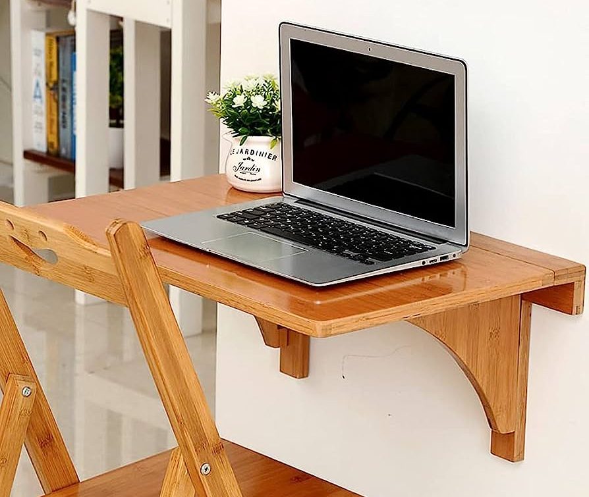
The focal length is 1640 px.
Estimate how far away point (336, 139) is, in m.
1.870
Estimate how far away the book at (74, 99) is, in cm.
434.6
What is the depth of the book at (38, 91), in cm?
443.1
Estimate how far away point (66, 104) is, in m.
4.362
